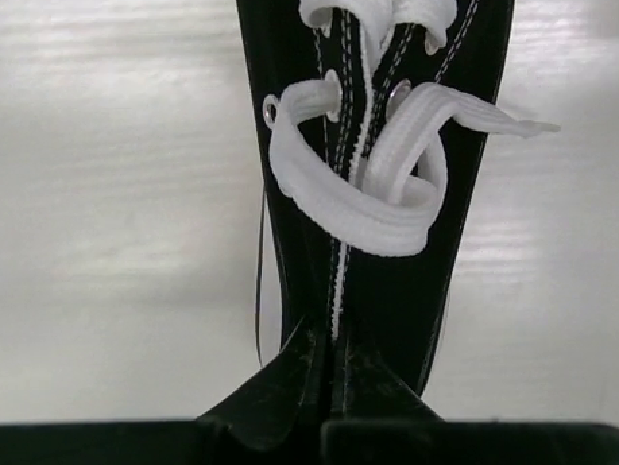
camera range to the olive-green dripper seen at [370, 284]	Not in the image.
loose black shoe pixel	[374, 72]
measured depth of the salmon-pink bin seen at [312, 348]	No salmon-pink bin visible.
